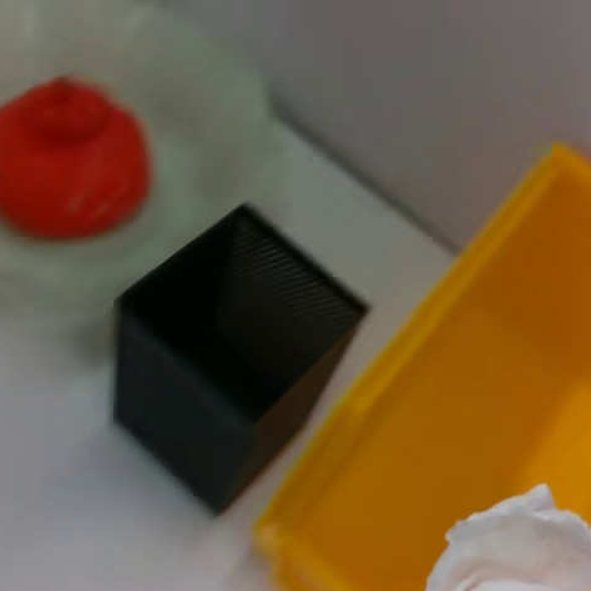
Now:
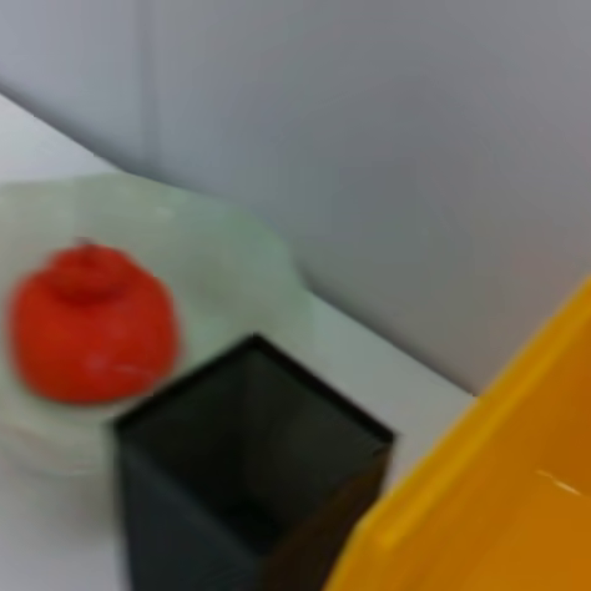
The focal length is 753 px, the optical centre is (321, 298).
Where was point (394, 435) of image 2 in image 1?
[367, 307]
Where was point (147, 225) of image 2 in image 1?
[111, 44]
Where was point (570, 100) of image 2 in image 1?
out of view
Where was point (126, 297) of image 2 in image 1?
[102, 137]
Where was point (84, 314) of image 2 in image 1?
[61, 155]
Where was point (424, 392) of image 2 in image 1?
[379, 230]
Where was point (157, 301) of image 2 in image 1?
[131, 140]
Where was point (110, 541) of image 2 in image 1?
[101, 367]
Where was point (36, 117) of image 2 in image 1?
out of view
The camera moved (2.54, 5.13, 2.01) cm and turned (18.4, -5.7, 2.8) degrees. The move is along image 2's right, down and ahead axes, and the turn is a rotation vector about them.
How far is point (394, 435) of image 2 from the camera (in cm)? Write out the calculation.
In image 1: (367, 307)
Lens distortion: small
Corrected for the turn = (367, 307) rotated by (-18.4, 5.7, -2.8) degrees = (455, 556)
Disparity in y = 556 - 435 = 121 px
Pixels from centre = 556 - 298 = 258 px
Depth = (focal length * move down - pixels from centre * move ahead) / disparity = (753 * 5.13 - 258 * 2.01) / 121 = (3862.89 - 518.58) / 121 = 3344.31 / 121 = 27.6 cm
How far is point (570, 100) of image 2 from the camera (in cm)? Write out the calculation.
In image 1: out of view, so can't triangulate
Estimated depth ~ 34.1 cm
